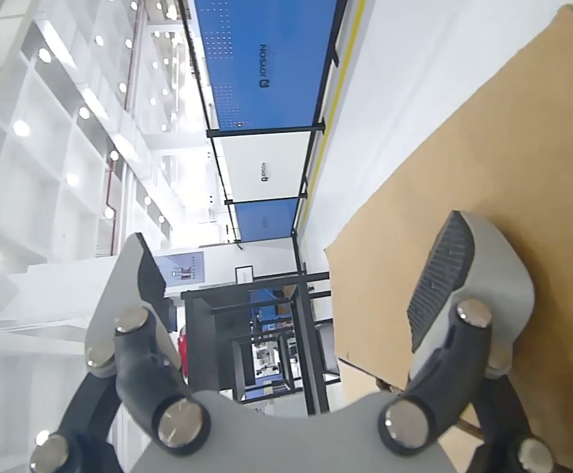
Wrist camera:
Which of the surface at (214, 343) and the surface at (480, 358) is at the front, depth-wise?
the surface at (480, 358)
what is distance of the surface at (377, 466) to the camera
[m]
~0.056m
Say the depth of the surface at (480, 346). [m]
~0.066m
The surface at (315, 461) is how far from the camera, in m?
~0.057m
